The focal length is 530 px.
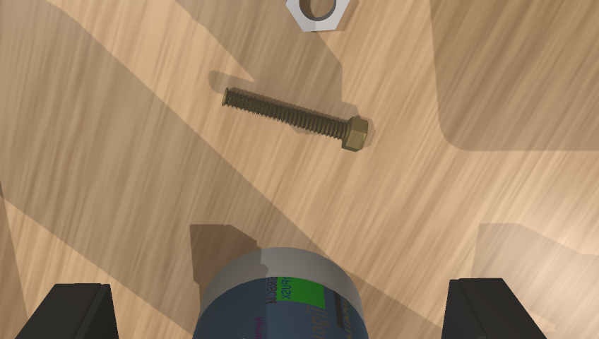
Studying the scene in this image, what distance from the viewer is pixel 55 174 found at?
14.5cm

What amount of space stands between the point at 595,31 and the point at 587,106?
19mm

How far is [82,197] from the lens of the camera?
0.148m

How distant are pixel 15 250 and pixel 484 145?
0.135 m

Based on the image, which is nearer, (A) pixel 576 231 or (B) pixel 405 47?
(B) pixel 405 47

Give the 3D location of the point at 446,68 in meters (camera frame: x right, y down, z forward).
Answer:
(0.037, -0.026, 0.134)

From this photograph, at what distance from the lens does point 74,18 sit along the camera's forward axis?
129 mm

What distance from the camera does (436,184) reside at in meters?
0.147

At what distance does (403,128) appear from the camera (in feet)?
0.461

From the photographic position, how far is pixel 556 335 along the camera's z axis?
0.551 ft

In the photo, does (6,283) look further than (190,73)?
Yes

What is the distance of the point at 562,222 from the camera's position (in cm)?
15.2

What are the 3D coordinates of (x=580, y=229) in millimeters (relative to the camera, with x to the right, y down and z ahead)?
(81, 17, 153)

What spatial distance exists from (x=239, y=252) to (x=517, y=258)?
0.082 meters

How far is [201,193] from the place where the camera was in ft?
0.484
